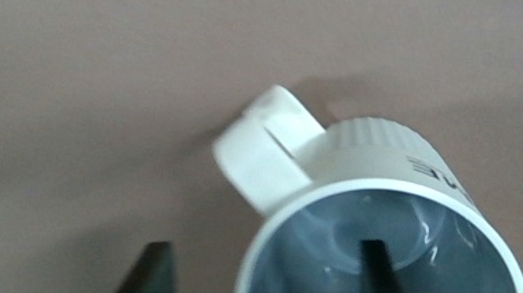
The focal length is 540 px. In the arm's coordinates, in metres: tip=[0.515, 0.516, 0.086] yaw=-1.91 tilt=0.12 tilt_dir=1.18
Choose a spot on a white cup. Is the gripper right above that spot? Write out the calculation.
White cup: at (359, 180)
Spot straight below the gripper: (266, 263)
Offset right in the image ≈ 0.028 m
Offset up in the image ≈ 0.029 m
Image right, in the arm's axes = (cos(yaw), sin(yaw)) = (cos(-1.91), sin(-1.91)) = (-0.333, -0.943)
Image up, in the arm's axes = (-sin(yaw), cos(yaw)) = (0.943, -0.333)
Move = offset right × image right + offset up × image up = 0.028 × (-0.333, -0.943) + 0.029 × (0.943, -0.333) = (0.018, -0.036) m
Goal = tip + move = (0.515, 0.516) + (0.018, -0.036) = (0.533, 0.480) m
Distance to move = √(0.018² + (-0.036)²) = 0.040 m
Lined up (within 0.02 m)? 0.040 ≥ 0.02, so no
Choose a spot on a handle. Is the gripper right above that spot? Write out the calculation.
Handle: at (253, 152)
Spot straight below the gripper: (266, 263)
Offset right in the image ≈ -0.006 m
Offset up in the image ≈ 0.031 m
Image right, in the arm's axes = (cos(yaw), sin(yaw)) = (cos(-1.91), sin(-1.91)) = (-0.333, -0.943)
Image up, in the arm's axes = (-sin(yaw), cos(yaw)) = (0.943, -0.333)
Move = offset right × image right + offset up × image up = -0.006 × (-0.333, -0.943) + 0.031 × (0.943, -0.333) = (0.031, -0.005) m
Goal = tip + move = (0.515, 0.516) + (0.031, -0.005) = (0.546, 0.511) m
Distance to move = √(0.031² + (-0.005)²) = 0.031 m
Lined up (within 0.02 m)? 0.031 ≥ 0.02, so no
